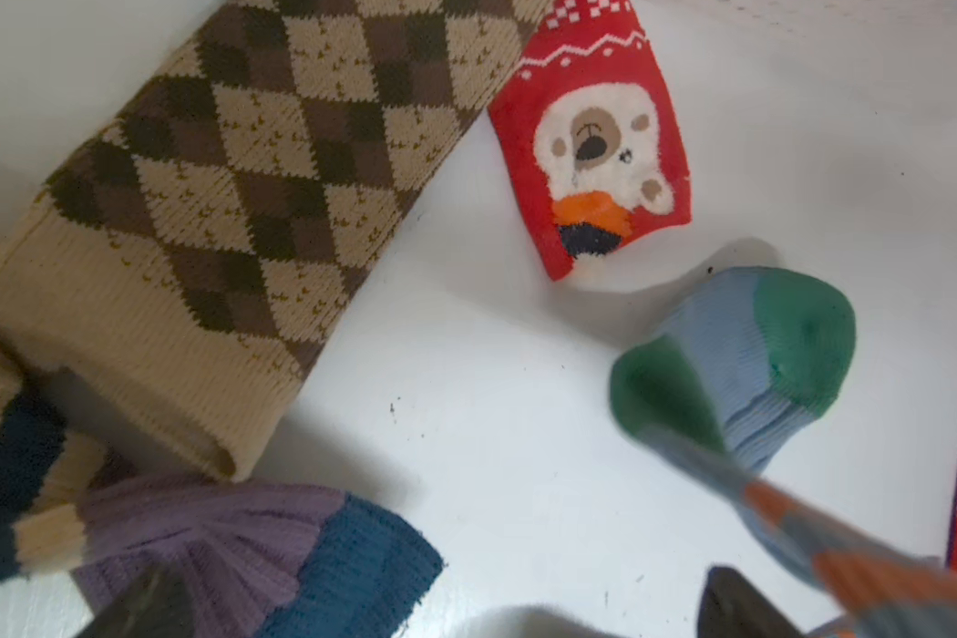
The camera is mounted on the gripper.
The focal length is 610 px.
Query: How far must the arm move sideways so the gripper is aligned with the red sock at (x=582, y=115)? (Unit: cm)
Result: 5.2 centimeters to the right
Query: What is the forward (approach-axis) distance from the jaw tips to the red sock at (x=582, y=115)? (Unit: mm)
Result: 161 millimeters
